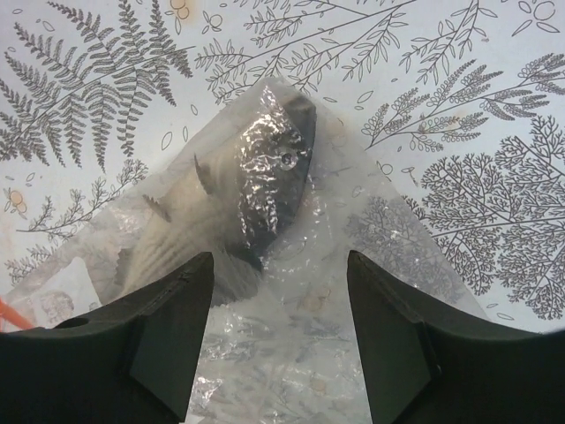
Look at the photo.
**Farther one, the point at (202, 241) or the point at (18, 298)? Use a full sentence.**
Between the point at (202, 241) and the point at (18, 298), the one lying at greater depth is the point at (18, 298).

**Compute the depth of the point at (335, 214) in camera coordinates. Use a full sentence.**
Along the camera's viewing axis, the point at (335, 214) is 19.8 cm out.

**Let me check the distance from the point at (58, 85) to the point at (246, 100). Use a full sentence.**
The point at (58, 85) and the point at (246, 100) sit about 12.4 cm from each other.

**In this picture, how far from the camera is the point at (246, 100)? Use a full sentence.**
The point at (246, 100) lies at roughly 19.2 cm from the camera.

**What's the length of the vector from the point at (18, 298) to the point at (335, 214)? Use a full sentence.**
Taking depth into account, the point at (18, 298) and the point at (335, 214) are 25.4 cm apart.

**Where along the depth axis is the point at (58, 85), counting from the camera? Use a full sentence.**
The estimated depth of the point at (58, 85) from the camera is 21.5 cm.

